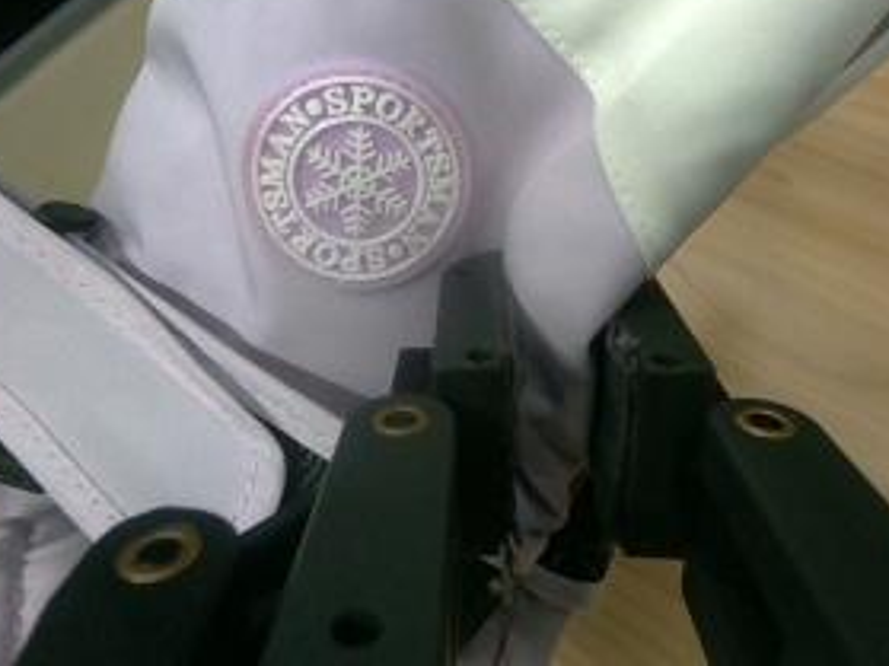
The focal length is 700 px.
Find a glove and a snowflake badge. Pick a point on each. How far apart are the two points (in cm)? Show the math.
Glove: at (454, 81), depth ~ 9.0 cm
Snowflake badge: at (355, 170), depth ~ 9.2 cm
Offset across the image ~ 1.7 cm
Depth offset = 9.2 - 9.0 = 0.2 cm
Distance = sqrt(offset across the image**2 + depth offset**2) = sqrt(1.7**2 + 0.2**2) = 1.7 cm
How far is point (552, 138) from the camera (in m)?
0.091
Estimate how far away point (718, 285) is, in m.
0.272
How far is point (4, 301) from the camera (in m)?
0.094
